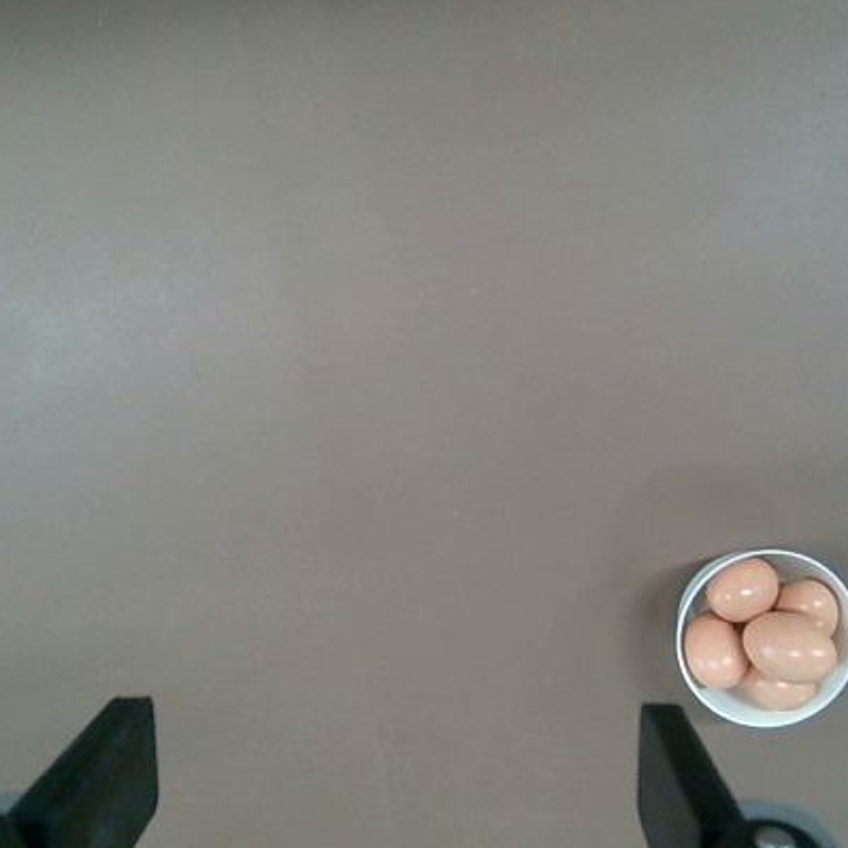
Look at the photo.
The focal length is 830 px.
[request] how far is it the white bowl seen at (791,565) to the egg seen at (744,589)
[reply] 4.4cm
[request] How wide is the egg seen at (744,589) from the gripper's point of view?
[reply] 4.7cm
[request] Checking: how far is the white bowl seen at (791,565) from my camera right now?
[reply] 54.2cm
